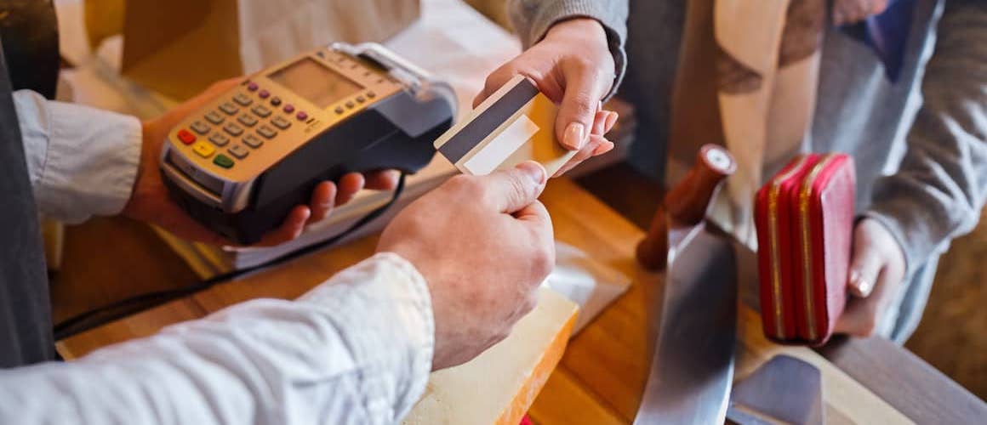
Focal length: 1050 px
real length of the red zip wallet at column 806, row 246: 5 in.
real length of the credit card payment terminal at column 303, row 134: 8 in.
the red zip wallet at column 806, row 246 camera depth: 27 in.
required jaw opening for the credit card payment terminal at column 303, row 134: 3 in.
